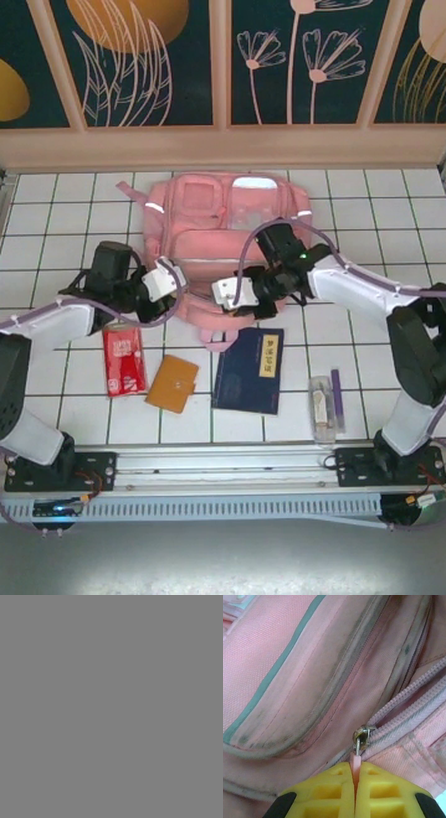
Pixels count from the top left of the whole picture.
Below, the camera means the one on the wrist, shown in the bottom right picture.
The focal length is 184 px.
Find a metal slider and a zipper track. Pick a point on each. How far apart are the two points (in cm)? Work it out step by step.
Metal slider: pixel (362, 735), depth ≈ 8.7 cm
Zipper track: pixel (440, 688), depth ≈ 7.7 cm
Offset in the image plane ≈ 3.8 cm
Depth offset = 8.7 − 7.7 = 1.0 cm
Distance = √(offset in the image plane² + depth offset²) = √(3.8² + 1.0²) = 3.9 cm
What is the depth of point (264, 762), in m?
0.128
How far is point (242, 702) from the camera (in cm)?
14.9
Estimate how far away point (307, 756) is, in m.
0.124
